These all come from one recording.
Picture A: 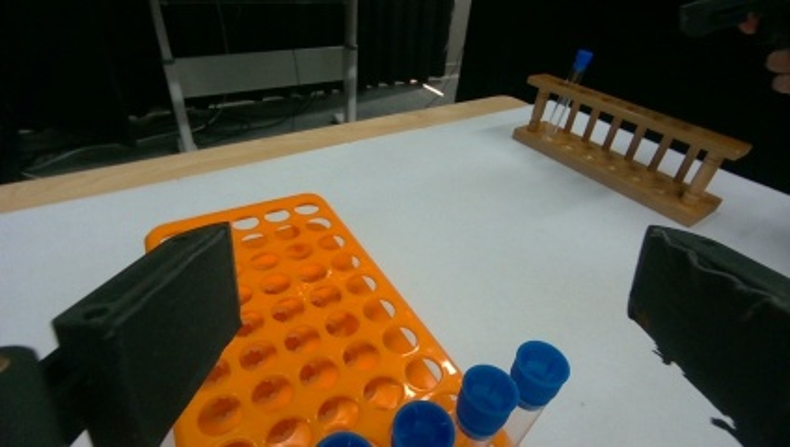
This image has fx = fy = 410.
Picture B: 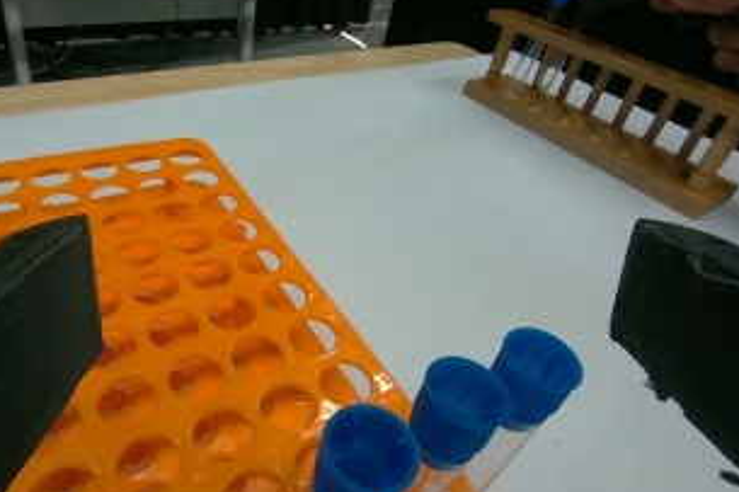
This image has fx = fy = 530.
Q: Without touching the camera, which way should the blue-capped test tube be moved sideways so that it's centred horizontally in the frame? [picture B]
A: left
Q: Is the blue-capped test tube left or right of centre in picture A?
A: right
